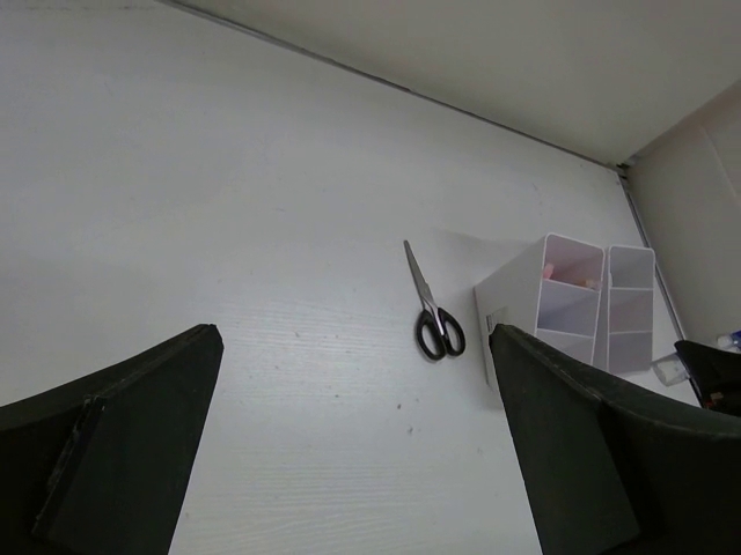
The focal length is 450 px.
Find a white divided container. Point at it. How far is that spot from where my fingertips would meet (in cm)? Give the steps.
Where the fingertips would meet: pixel (356, 333), depth ~ 14.9 cm
White divided container: pixel (557, 309), depth ~ 55.5 cm
Ahead = object depth - fingertip depth = 55.5 - 14.9 = 40.6 cm
Right of the fingertips ~ 23.1 cm
Down from the fingertips ~ 1.5 cm
Straight-line distance = sqrt(ahead**2 + right**2 + down**2) = sqrt(40.6**2 + 23.1**2 + 1.5**2) = 46.7 cm
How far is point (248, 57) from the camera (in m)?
0.586
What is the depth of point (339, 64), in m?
0.667
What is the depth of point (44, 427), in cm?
7.1
